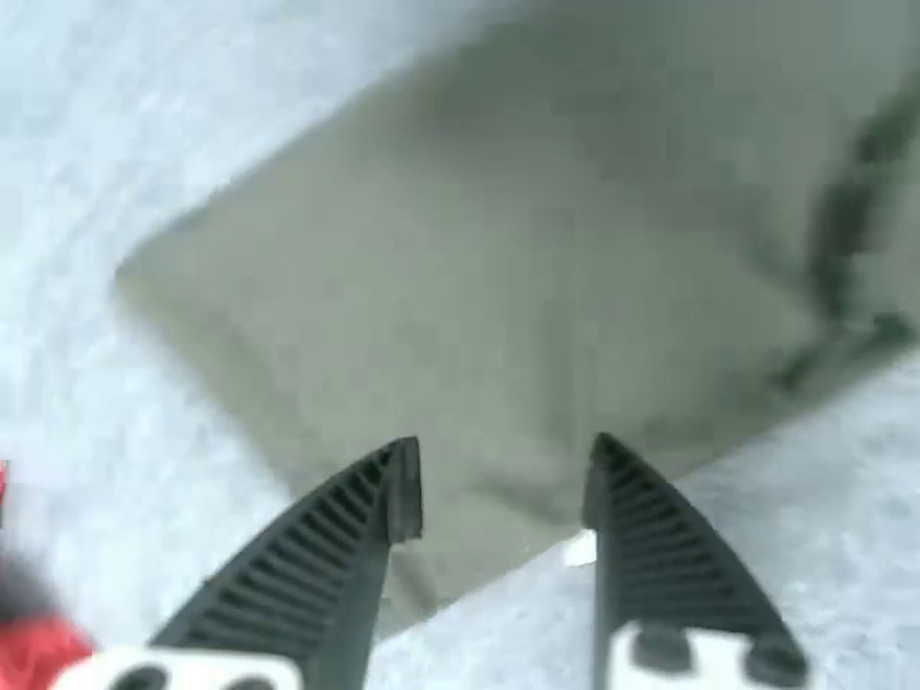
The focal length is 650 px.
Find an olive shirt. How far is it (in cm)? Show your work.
Position in the image: (505, 275)
Edges: (460, 39), (694, 468)
Apparent size = √((694 - 460)² + (468 - 39)²) = 489 px
True size ≈ 16.0 cm
Depth = focal length × true size / apparent size = 650 × 16.0 / 489 = 21.3 cm
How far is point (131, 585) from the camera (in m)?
0.248
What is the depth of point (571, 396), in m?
0.221
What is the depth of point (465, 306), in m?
0.212
